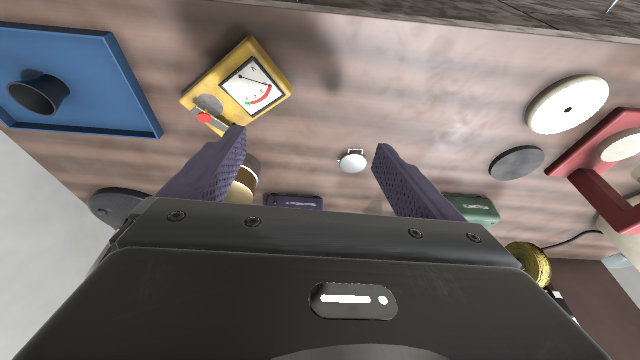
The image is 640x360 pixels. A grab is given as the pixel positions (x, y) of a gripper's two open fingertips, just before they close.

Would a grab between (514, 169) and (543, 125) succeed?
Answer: No

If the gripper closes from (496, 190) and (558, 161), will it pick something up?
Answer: No

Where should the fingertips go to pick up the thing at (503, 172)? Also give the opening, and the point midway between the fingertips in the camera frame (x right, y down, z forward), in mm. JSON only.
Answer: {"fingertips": [[483, 176], [548, 145]], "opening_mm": 90, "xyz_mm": [302, -28, 366]}

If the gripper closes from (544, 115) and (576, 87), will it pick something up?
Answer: No

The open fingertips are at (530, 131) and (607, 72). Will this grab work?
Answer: Yes

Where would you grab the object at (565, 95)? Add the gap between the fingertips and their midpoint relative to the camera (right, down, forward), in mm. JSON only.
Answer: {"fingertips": [[522, 130], [607, 71]], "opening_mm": 90, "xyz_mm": [297, -94, 290]}

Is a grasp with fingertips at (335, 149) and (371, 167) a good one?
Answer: Yes

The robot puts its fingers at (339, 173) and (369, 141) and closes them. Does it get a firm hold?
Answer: Yes

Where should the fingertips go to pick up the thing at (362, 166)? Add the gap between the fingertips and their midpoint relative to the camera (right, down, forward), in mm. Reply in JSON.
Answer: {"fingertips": [[329, 162], [373, 156]], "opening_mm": 68, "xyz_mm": [49, -32, 368]}

